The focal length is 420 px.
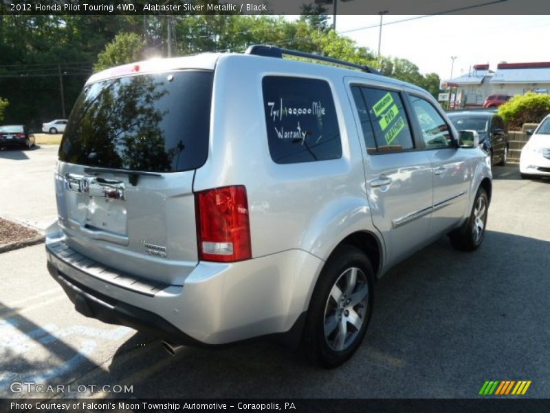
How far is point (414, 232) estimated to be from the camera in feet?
11.7

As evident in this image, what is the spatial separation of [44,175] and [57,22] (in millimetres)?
53619

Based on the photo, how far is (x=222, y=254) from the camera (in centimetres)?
207

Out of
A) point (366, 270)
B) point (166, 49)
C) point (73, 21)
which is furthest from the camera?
point (73, 21)

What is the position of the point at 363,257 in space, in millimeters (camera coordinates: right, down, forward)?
(604, 346, 2848)

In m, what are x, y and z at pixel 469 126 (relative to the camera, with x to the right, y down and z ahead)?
(5.04, -2.07, 10.76)

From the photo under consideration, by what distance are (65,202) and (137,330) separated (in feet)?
3.65

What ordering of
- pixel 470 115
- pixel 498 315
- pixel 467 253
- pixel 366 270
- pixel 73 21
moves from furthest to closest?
pixel 73 21 > pixel 470 115 > pixel 467 253 > pixel 498 315 > pixel 366 270

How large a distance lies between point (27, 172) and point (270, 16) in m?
48.8

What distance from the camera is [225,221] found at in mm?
2064

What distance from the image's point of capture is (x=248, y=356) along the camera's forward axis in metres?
2.97

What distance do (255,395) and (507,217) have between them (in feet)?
19.4

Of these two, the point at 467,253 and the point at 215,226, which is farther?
the point at 467,253

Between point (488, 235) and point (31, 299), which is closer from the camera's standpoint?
point (31, 299)

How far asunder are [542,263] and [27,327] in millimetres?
5245

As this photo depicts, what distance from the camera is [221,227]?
2.06 m

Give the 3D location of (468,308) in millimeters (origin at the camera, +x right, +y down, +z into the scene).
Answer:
(1712, 897, 3682)

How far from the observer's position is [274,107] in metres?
2.33

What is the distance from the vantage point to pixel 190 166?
208 centimetres

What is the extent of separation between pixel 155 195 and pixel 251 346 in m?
1.50

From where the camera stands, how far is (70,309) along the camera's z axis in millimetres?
3680

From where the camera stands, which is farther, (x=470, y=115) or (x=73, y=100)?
(x=73, y=100)

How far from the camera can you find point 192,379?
271 centimetres
